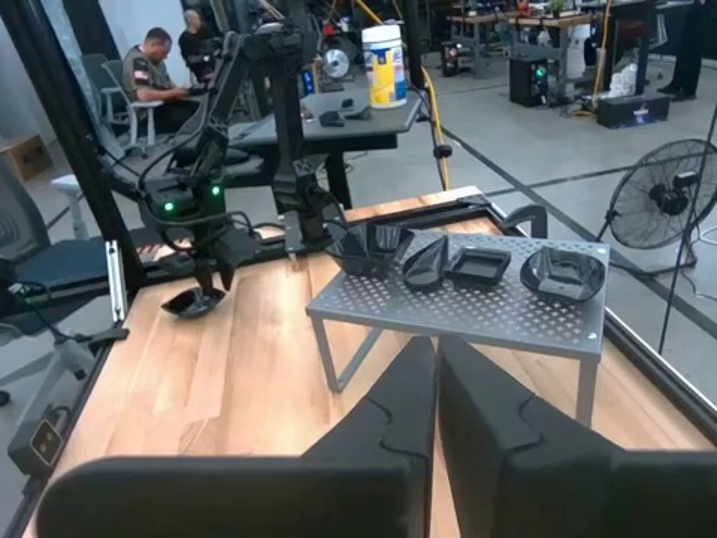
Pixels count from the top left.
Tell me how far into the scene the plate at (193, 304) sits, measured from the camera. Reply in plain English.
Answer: Its depth is about 0.847 metres.
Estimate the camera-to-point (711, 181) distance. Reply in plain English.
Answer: 1.959 metres or so.
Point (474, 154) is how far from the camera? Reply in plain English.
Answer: Somewhere near 3.823 metres.
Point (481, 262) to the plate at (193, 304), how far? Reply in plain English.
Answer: roughly 0.518 metres
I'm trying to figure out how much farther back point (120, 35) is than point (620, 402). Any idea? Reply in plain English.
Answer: That's about 4.552 metres.
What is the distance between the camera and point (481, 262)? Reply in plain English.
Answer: Roughly 0.559 metres.
